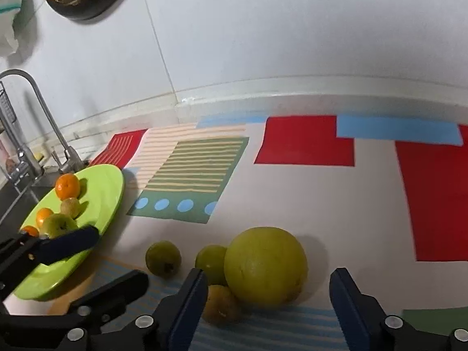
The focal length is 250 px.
[request] In the robot's view, is the large green fruit at (265,263) narrower than 4.1 inches? True or false?
[reply] true
[request] Image-space vertical direction of the lime-green plate at (102,182) relative to the large green fruit at (265,263): up or down?
[reply] up
[request] which direction does the large green fruit at (265,263) need to be dragged to reach the lime-green plate at (102,182), right or left?
[reply] left
